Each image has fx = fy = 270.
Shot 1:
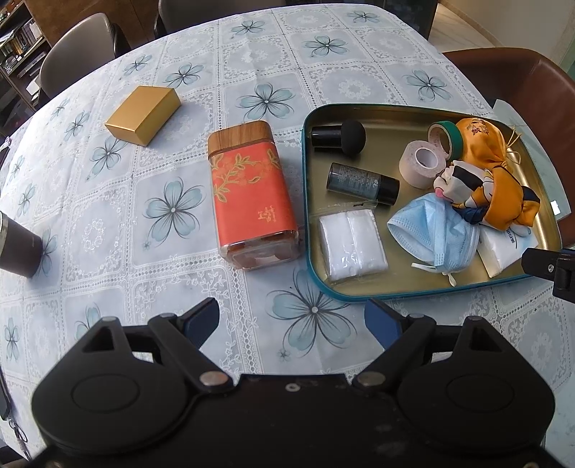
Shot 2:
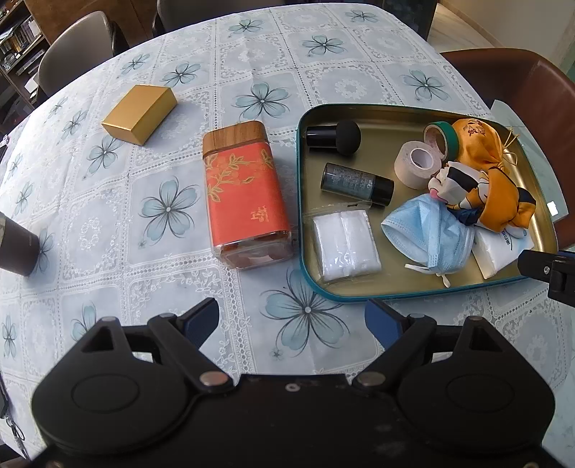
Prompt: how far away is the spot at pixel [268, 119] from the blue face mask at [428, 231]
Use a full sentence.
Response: The distance from the blue face mask at [428, 231] to the spot at pixel [268, 119] is 233mm.

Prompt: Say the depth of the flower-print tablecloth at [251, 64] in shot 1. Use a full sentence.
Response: The distance between the camera and the flower-print tablecloth at [251, 64] in shot 1 comes out to 370mm.

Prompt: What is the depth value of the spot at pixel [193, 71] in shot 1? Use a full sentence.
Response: The camera depth at the spot at pixel [193, 71] in shot 1 is 381mm.

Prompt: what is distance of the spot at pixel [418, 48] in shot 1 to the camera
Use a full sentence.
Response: Looking through the camera, the spot at pixel [418, 48] in shot 1 is about 380mm away.

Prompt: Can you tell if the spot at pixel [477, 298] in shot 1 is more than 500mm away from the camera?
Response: No.

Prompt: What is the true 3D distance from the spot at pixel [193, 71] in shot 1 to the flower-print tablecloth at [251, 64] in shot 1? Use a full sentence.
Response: The spot at pixel [193, 71] in shot 1 and the flower-print tablecloth at [251, 64] in shot 1 are 107mm apart.

